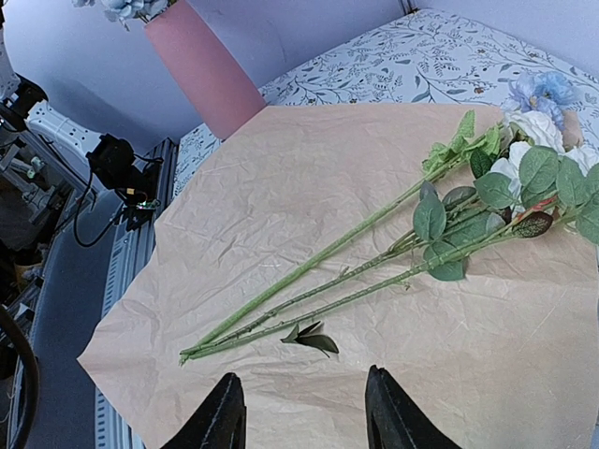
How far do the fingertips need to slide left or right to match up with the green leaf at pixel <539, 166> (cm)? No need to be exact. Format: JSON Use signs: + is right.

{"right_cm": 20}

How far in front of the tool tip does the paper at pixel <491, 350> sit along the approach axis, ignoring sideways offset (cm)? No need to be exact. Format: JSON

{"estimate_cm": 8}

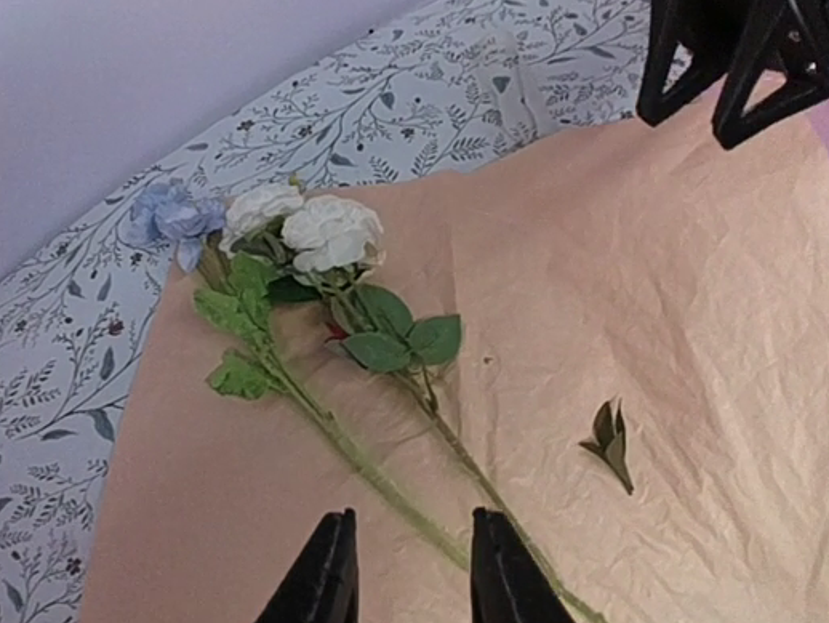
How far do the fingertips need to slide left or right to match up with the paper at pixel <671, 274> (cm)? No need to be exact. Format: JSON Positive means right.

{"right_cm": 16}

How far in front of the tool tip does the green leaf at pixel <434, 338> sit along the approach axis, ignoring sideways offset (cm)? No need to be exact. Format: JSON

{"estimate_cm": 24}

